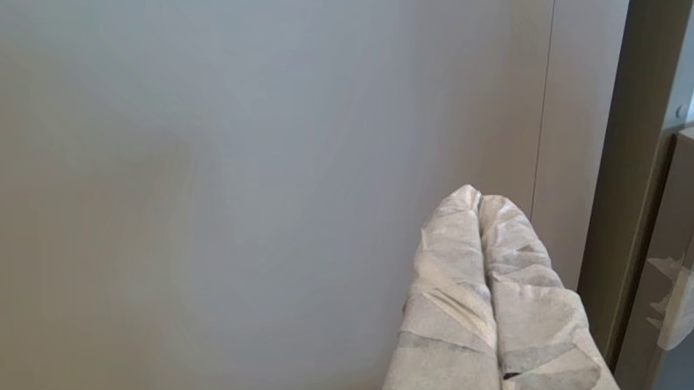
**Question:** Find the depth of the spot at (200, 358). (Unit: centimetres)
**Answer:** 38.9 cm.

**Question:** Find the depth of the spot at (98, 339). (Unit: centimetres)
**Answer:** 35.4 cm.

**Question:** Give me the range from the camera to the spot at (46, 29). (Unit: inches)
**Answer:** 10.9 in.

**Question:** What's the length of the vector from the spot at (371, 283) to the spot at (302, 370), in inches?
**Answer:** 3.4 in.

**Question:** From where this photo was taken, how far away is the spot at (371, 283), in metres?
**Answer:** 0.420 m.

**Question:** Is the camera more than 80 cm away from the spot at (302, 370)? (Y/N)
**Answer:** N.

